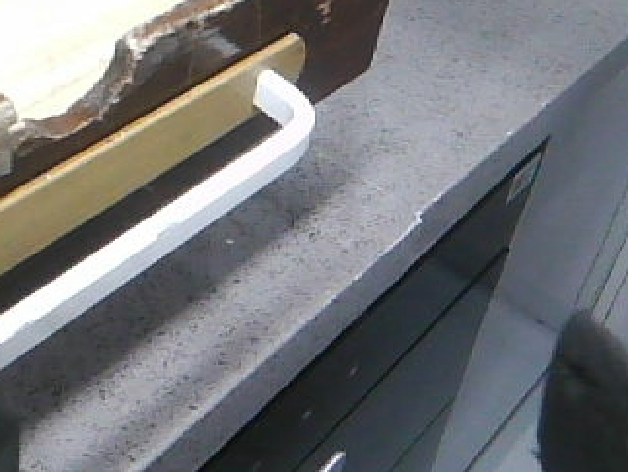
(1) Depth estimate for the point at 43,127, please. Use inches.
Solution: 10.0
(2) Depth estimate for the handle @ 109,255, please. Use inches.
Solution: 10.1
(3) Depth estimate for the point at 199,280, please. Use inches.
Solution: 17.6
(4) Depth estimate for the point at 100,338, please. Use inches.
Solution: 16.4
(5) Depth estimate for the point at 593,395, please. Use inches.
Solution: 3.8
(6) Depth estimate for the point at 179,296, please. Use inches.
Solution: 17.3
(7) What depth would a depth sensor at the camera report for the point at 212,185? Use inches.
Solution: 11.0
